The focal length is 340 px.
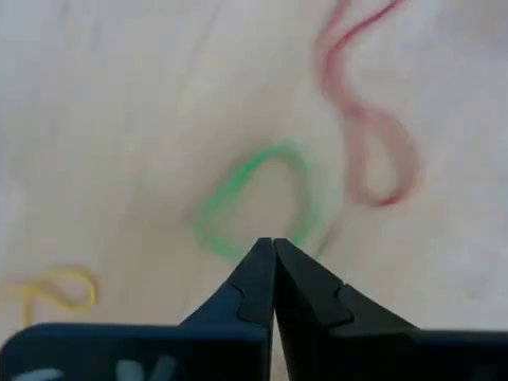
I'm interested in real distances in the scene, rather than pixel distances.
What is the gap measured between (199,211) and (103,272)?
58mm

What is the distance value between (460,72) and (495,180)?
0.195ft

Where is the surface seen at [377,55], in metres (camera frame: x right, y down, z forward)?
(0.061, -0.067, 0.176)

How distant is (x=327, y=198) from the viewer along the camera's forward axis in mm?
178

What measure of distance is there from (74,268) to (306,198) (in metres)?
0.122

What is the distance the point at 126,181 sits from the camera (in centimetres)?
16.5

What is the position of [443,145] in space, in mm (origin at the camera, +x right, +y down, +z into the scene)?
(98, -23, 184)

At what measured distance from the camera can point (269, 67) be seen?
169mm

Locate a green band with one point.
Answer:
(253, 201)

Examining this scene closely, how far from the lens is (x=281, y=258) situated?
88 millimetres

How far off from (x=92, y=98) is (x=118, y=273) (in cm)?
8.8

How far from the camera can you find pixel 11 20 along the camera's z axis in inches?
6.02

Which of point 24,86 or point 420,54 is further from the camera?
point 420,54

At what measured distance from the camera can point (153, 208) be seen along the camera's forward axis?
168 millimetres

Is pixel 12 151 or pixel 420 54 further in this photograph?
pixel 420 54

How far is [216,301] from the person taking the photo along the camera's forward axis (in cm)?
6.5

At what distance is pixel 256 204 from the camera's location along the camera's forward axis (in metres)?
0.174

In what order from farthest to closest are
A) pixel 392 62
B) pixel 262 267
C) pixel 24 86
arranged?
pixel 392 62, pixel 24 86, pixel 262 267

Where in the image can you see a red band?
[370, 139]
